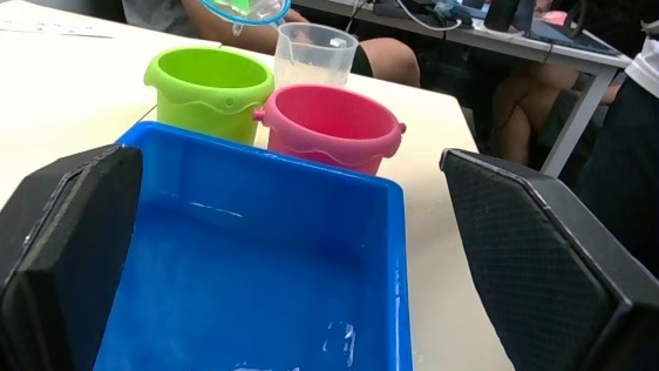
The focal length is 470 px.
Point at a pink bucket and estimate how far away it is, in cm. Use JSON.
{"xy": [319, 122], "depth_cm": 43.3}
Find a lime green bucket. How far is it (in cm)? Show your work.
Pixel: (204, 93)
Endpoints: (145, 74), (261, 104)
Size in pixels = sqrt((261 - 145)^2 + (104 - 74)^2) = 120 px
True size ≈ 10.1 cm
Depth = focal length * true size / size in pixels = 470 * 10.1 / 120 = 39.6 cm
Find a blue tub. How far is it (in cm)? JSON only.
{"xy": [262, 301], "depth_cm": 29.1}
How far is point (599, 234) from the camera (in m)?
0.06
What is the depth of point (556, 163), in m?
1.28
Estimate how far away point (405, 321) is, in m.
0.21
